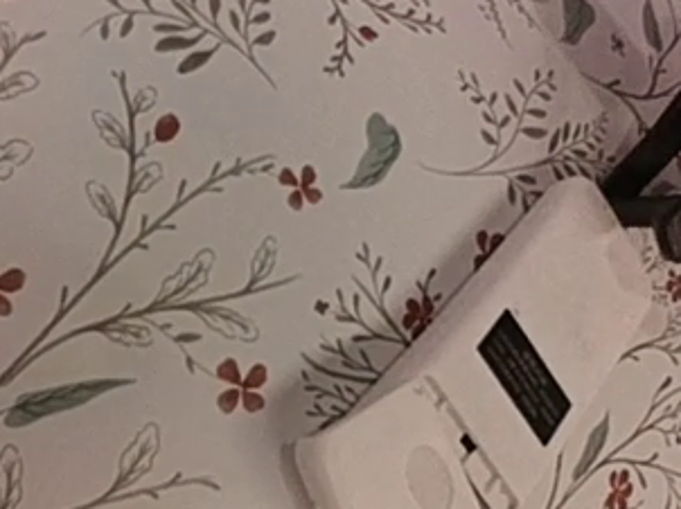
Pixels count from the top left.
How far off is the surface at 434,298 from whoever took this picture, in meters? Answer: 0.217 m
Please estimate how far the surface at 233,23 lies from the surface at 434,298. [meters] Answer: 0.094 m
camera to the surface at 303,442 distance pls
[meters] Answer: 0.172 m
